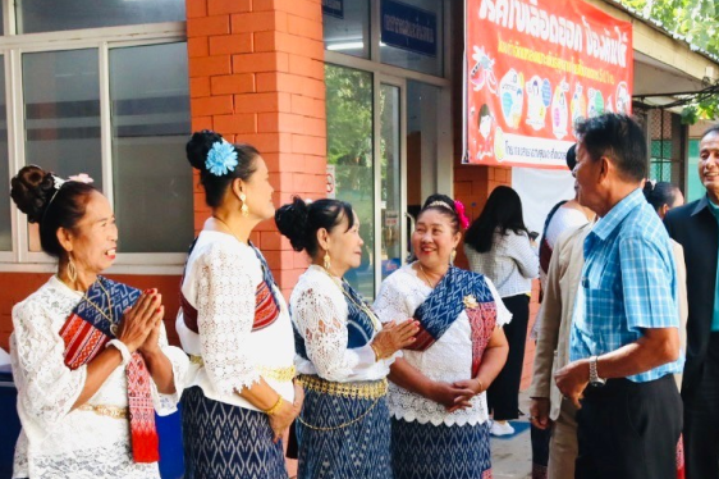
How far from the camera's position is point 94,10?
6.79 m

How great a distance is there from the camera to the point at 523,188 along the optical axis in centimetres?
959

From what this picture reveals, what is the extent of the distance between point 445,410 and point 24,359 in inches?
79.0

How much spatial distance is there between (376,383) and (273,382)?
65 cm

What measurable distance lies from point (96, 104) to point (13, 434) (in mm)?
1968

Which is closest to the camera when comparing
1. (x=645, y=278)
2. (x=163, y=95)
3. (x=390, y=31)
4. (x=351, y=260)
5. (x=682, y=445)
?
(x=645, y=278)

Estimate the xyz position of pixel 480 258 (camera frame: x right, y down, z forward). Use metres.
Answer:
(0.81, 0.13, 7.61)

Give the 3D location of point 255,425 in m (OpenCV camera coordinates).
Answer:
(-0.33, 0.58, 3.52)

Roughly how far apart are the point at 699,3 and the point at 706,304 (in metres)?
11.2

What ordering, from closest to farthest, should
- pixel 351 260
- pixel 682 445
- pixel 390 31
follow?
pixel 351 260 → pixel 682 445 → pixel 390 31

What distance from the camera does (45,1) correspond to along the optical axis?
6934mm

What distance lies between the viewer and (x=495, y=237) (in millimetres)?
7354

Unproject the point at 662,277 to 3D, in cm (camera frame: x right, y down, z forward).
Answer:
(89, 11, 329)

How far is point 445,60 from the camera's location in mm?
8947

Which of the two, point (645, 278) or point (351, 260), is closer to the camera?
point (645, 278)

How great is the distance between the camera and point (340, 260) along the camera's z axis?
4.07 meters

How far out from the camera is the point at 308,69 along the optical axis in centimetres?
625

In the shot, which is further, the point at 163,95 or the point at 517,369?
the point at 517,369

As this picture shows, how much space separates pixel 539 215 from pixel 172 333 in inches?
160

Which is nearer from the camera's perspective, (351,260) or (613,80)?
(351,260)

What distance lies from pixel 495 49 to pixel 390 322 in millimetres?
3036

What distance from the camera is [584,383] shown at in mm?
3384

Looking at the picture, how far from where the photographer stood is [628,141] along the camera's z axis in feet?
11.4
